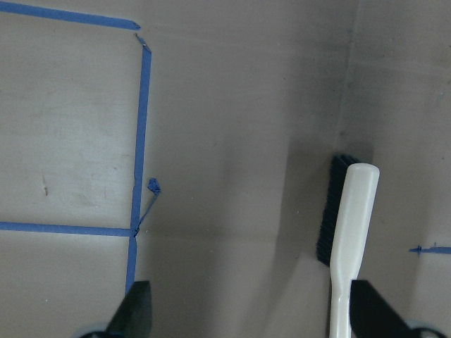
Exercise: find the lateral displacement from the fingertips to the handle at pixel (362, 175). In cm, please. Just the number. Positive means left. -14
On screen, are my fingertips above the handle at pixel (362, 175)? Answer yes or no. no
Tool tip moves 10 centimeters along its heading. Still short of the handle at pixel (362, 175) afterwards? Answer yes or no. yes
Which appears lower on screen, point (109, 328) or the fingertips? point (109, 328)
